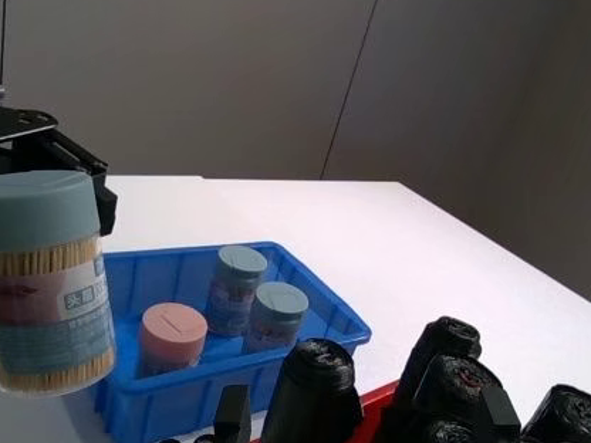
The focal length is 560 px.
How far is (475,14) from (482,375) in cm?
192.3

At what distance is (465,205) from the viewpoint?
241.5 cm

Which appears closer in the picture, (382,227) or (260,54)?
(382,227)

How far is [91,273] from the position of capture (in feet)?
0.763

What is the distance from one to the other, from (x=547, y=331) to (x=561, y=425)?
50.4 centimetres

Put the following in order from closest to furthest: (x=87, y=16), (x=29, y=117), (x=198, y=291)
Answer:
(x=29, y=117) < (x=198, y=291) < (x=87, y=16)

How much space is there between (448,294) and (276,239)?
0.260 m

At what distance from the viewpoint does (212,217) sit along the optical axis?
2.649 ft

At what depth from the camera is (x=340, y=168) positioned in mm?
2016

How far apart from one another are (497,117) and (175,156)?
4.392 feet

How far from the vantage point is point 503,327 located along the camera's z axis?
745mm

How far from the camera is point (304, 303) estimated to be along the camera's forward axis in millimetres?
502

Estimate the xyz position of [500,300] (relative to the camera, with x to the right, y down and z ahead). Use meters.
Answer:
(0.307, 0.118, 0.812)

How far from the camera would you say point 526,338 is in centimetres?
73.4

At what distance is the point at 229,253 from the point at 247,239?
0.237 m

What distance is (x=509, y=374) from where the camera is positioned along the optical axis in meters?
0.651

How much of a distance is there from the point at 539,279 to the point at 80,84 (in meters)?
1.179

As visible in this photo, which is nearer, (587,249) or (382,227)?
(382,227)

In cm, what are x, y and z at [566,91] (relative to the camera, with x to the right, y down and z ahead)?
(103.2, -49.6, 208.8)

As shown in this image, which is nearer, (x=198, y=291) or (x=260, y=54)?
(x=198, y=291)

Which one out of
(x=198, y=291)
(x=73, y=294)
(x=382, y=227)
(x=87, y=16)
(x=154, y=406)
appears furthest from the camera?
(x=87, y=16)

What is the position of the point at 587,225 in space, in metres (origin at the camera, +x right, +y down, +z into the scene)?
(1.101, 0.013, 2.034)

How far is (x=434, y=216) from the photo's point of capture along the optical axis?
1040mm
